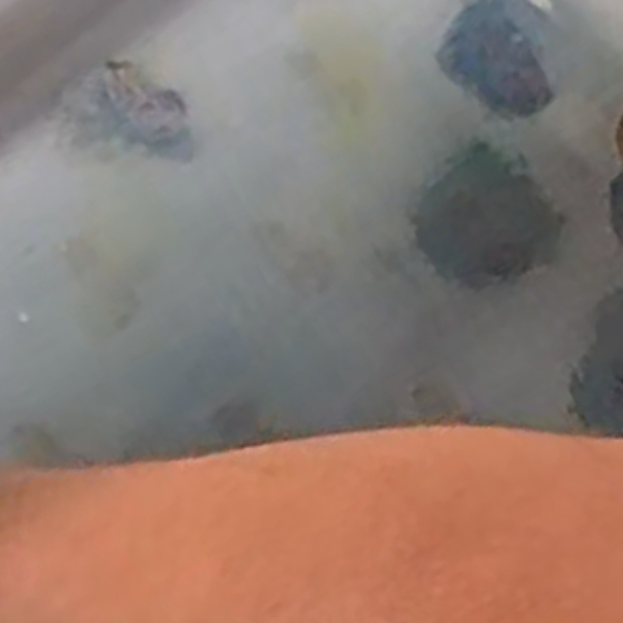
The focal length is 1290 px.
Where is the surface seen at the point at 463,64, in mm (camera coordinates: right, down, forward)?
(53, -86, 455)

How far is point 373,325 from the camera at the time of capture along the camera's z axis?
42.2cm

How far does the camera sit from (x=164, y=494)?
0.291 m

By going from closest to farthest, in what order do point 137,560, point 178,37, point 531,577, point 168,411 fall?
point 531,577 < point 137,560 < point 168,411 < point 178,37

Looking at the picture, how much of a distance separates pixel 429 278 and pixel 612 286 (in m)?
0.062

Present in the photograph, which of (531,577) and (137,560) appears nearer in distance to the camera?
(531,577)

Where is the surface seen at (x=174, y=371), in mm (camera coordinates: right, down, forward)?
(-44, 19, 418)

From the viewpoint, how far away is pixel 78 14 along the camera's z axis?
461 mm

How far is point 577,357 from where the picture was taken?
0.422 m

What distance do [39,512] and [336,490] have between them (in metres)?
0.077

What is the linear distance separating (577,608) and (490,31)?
0.898 feet

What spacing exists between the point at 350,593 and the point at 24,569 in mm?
85

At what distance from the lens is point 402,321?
1.386 feet

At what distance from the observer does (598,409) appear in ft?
1.369

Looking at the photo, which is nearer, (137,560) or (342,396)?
(137,560)

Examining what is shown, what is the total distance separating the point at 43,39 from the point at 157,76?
4.2cm

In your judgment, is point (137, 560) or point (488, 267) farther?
point (488, 267)

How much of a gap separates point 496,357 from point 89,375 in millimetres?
132

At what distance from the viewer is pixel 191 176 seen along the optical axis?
0.440 metres

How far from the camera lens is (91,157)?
1.456 feet

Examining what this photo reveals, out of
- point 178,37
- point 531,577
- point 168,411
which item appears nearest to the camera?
point 531,577

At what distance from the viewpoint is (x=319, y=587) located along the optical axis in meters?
0.254

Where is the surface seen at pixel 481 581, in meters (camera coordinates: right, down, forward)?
(0.032, 0.051, 0.241)
